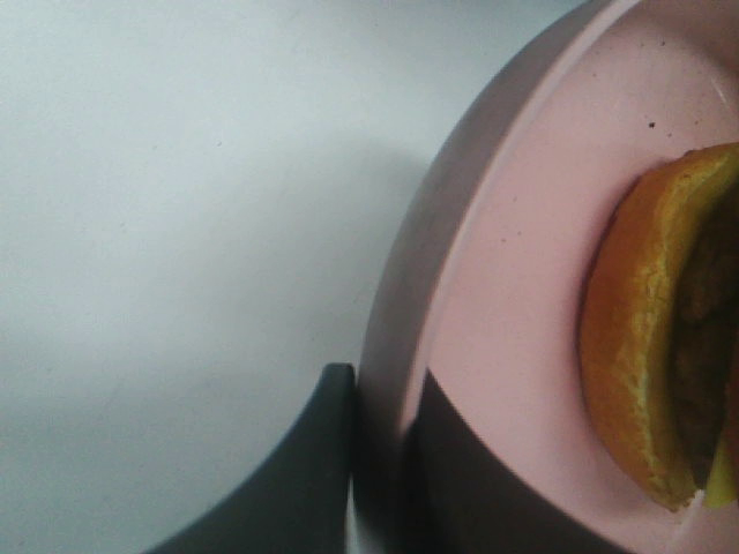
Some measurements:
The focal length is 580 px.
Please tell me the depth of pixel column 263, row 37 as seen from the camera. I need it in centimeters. Somewhere near 23 centimeters.
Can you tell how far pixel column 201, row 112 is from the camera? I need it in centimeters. That's 22 centimeters.
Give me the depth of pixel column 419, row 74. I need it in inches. About 11 inches from the camera.
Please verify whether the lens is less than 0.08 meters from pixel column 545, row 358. No
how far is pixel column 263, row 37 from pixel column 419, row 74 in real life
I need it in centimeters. Just about 9 centimeters.
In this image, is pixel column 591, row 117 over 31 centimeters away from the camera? No
